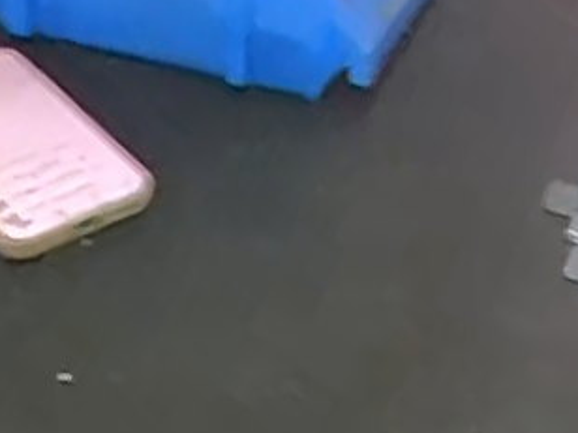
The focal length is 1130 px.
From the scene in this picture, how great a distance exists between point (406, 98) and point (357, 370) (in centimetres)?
19.5

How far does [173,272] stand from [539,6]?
0.956ft

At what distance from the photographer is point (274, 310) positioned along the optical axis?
481 millimetres

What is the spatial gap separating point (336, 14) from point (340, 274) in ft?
0.479

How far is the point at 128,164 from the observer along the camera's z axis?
0.543 meters

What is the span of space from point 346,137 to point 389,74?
79 mm

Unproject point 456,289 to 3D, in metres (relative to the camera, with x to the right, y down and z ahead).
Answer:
(0.072, 0.032, 0.488)

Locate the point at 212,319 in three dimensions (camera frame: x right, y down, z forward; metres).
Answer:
(-0.031, 0.042, 0.478)

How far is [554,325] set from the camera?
47.5 cm

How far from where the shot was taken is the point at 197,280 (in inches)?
19.64

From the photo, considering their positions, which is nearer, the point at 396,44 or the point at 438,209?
the point at 438,209

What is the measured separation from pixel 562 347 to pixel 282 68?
218 mm

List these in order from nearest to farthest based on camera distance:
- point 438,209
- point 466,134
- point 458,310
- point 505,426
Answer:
point 505,426 → point 458,310 → point 438,209 → point 466,134

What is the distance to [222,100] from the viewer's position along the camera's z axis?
597mm

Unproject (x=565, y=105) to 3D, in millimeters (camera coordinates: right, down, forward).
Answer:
(148, -59, 594)

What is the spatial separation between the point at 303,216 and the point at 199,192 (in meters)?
0.055

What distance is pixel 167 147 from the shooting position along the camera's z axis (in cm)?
56.8

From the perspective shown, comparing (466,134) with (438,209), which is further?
(466,134)

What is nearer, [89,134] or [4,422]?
[4,422]

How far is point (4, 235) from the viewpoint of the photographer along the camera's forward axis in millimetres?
512

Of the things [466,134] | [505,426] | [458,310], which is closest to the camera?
[505,426]

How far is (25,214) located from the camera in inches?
20.40

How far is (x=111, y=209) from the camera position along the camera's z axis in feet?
1.716
